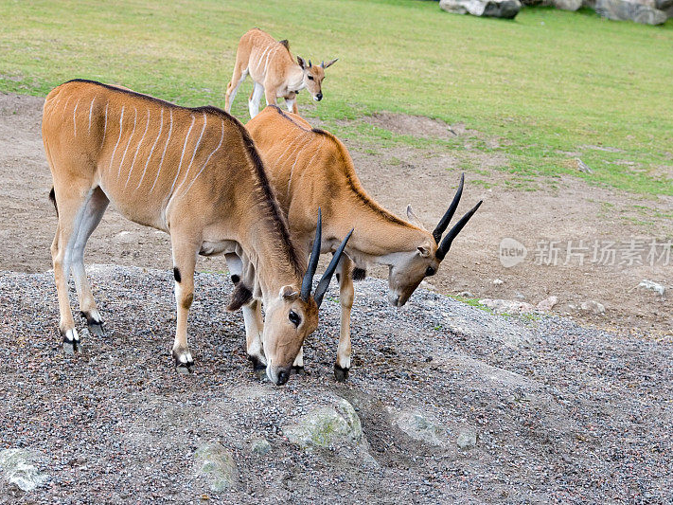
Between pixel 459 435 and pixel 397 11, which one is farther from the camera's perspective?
pixel 397 11

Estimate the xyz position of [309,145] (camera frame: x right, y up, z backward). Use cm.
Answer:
(-20, 77, -591)

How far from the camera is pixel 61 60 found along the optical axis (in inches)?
609

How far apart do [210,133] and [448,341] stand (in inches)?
105

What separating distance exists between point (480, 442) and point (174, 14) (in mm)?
18727

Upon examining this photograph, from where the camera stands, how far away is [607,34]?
2929 centimetres

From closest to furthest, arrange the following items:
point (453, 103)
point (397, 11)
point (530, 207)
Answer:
point (530, 207), point (453, 103), point (397, 11)

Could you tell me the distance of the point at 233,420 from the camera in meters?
4.81

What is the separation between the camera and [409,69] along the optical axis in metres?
19.6

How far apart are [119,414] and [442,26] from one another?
23485 mm

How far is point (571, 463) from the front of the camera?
17.5 feet

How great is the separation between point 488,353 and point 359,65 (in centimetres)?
1373

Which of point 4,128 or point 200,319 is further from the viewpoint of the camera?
point 4,128

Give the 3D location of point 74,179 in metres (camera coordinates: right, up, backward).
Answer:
(-1.77, 0.49, -5.52)

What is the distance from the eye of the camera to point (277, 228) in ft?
16.8

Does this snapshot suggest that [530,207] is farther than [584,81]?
No

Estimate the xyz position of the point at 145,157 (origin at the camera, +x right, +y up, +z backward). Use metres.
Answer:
(-1.27, 0.63, -5.42)

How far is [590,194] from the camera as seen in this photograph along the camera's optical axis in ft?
40.9

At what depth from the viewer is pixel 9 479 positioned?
410 centimetres

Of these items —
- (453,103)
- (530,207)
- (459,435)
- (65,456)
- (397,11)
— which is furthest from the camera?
(397,11)

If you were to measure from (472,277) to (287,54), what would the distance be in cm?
684

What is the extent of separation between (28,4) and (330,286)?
1616 cm

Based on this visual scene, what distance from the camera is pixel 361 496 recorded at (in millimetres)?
4521
